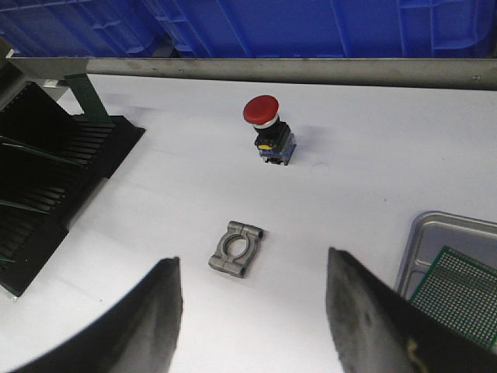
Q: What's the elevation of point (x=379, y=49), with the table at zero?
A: It's 4.2 centimetres up.
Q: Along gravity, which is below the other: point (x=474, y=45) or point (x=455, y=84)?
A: It's point (x=455, y=84).
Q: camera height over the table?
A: It's 32.5 centimetres up.
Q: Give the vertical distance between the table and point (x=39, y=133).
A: Its height is 3.5 centimetres.
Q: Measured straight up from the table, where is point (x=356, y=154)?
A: It's 0.0 centimetres up.
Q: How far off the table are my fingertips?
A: The tips are 22.0 centimetres up.
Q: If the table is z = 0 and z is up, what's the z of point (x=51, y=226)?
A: It's 2.2 centimetres up.
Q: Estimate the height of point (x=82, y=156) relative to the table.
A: It's 3.4 centimetres up.
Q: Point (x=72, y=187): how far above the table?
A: Its height is 3.1 centimetres.
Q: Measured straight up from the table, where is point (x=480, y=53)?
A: It's 3.1 centimetres up.
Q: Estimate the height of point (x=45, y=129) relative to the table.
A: Its height is 3.3 centimetres.
